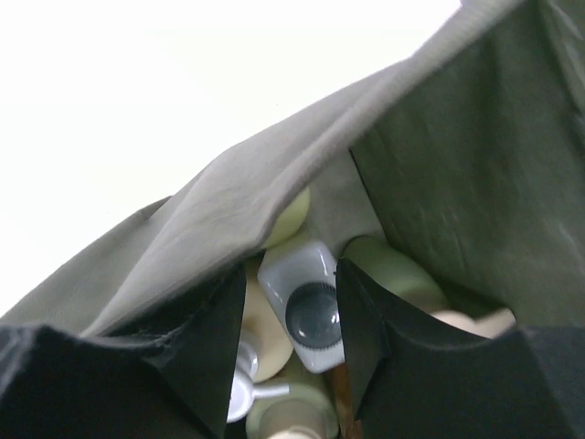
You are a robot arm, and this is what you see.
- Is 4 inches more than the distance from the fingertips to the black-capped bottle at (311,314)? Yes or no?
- yes
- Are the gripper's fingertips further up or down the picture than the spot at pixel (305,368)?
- up
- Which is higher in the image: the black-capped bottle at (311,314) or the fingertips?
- the fingertips
